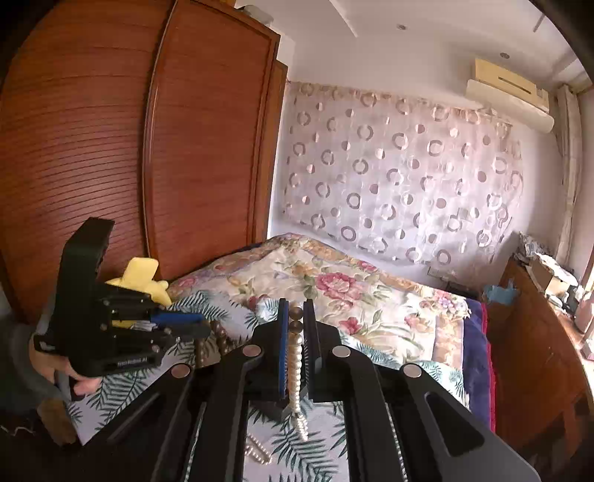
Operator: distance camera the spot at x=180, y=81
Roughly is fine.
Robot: Roughly 67 cm.
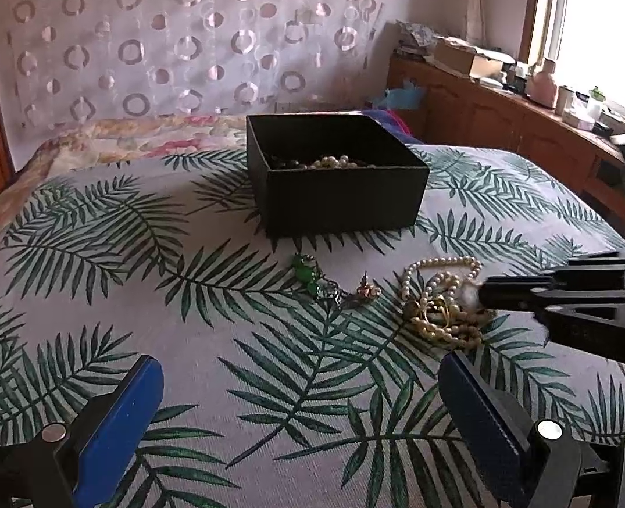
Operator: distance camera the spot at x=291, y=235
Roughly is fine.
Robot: Roughly 27 cm.
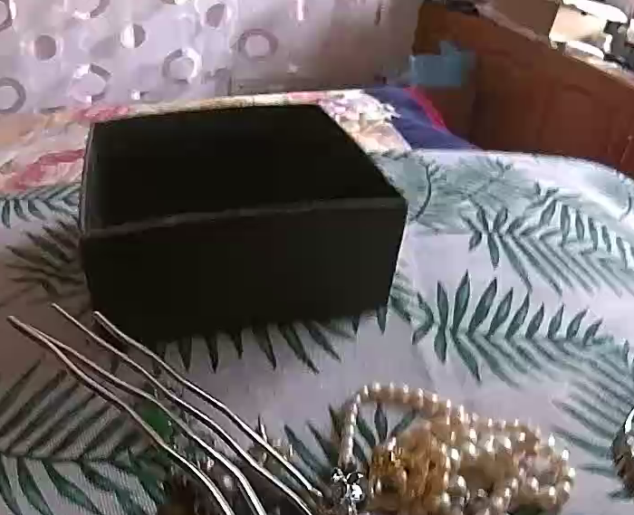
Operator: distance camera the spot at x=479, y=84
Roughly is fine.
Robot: Roughly 189 cm.
